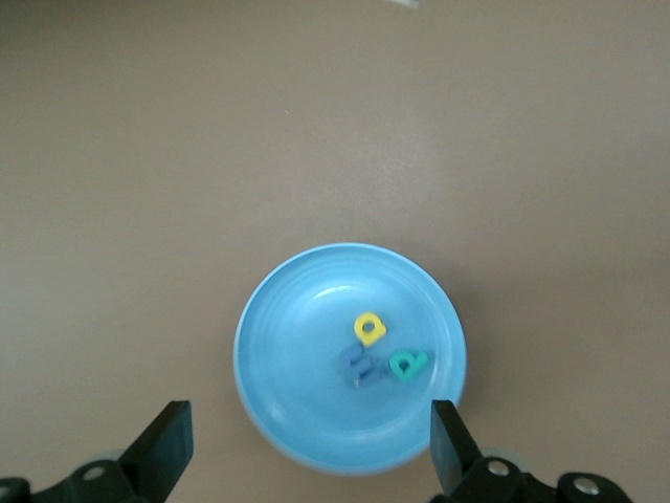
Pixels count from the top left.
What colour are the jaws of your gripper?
Black

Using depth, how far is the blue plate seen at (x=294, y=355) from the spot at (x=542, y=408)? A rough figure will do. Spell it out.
twenty-three centimetres

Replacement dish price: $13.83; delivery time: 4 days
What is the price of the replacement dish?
$13.83

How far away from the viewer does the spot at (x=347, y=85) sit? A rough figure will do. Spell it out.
thirty-six centimetres

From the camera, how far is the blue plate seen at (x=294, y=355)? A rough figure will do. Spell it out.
thirty-seven centimetres

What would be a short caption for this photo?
Small colourful foam-like pieces on a plate

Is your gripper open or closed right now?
Open

